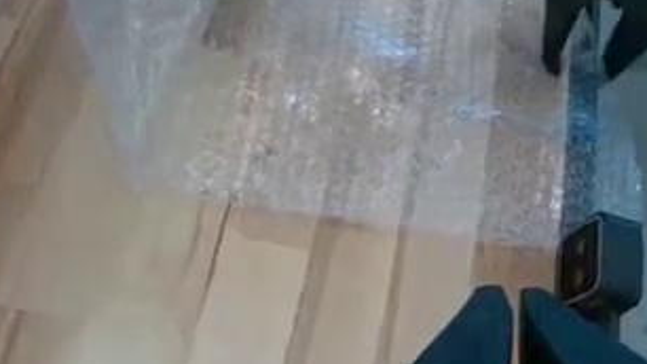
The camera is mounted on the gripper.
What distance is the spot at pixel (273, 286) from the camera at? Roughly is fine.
360 millimetres
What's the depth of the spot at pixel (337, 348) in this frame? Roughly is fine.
350 millimetres
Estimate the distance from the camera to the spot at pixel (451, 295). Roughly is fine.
369 millimetres
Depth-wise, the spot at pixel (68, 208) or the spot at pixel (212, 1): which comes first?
the spot at pixel (68, 208)
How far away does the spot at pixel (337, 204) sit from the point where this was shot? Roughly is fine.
384 millimetres
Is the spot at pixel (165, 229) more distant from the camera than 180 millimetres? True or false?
true
